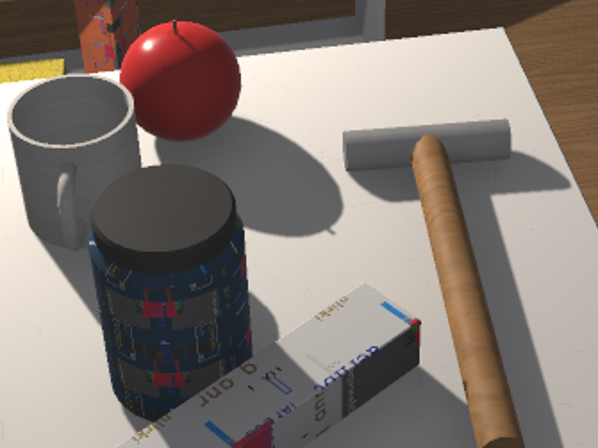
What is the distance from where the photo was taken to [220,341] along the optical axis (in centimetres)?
77.3

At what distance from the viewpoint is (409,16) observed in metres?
2.444

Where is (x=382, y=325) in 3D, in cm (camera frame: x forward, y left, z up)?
(81.4, -4.7, -5.7)

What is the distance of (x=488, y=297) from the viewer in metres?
0.883

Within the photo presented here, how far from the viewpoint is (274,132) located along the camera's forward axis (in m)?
1.018

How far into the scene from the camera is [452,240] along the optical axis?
0.886 meters

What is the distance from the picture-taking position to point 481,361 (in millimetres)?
805

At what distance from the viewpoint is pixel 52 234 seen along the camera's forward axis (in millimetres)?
926

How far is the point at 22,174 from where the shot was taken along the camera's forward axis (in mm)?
911

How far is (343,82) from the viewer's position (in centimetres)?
106.3

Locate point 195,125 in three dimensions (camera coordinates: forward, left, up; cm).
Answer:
(97.8, 7.0, 6.6)
